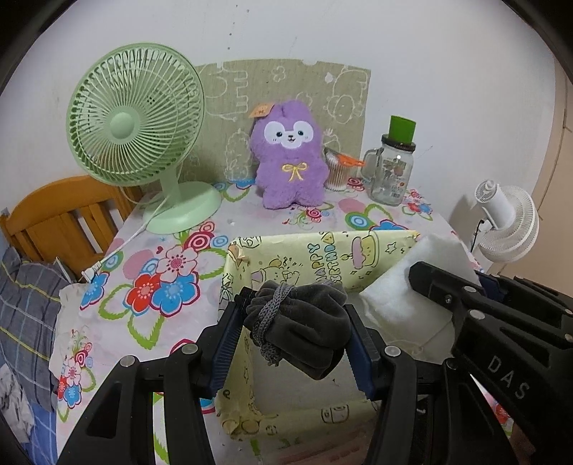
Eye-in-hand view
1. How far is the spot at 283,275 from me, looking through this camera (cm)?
~22 cm
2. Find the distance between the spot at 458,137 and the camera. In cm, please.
~45 cm
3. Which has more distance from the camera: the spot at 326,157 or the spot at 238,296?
The spot at 326,157
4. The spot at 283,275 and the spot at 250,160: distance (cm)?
~35 cm
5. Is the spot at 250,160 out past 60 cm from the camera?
No
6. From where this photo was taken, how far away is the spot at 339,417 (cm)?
~9 cm
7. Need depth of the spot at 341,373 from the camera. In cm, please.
~19 cm
